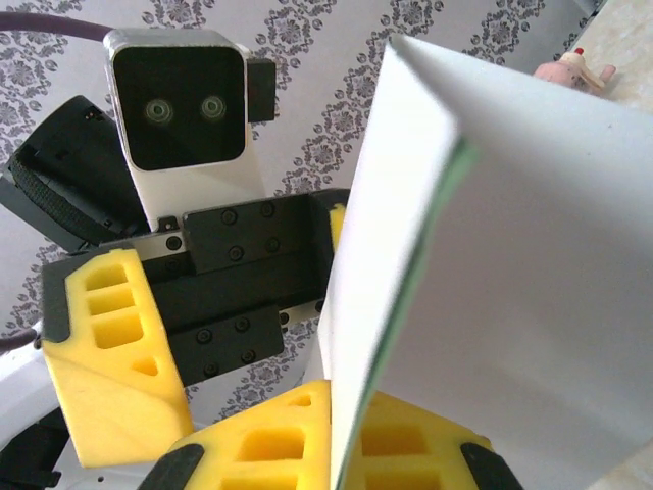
distance from camera to the small pink toy at (x=571, y=69)	424 mm.
front-most of pixel (x=190, y=159), pixel (x=135, y=70)	Pixel (x=135, y=70).
sensor-to-pixel (x=163, y=286) distance	151 mm.
pixel (x=174, y=273) z-depth	160 mm.
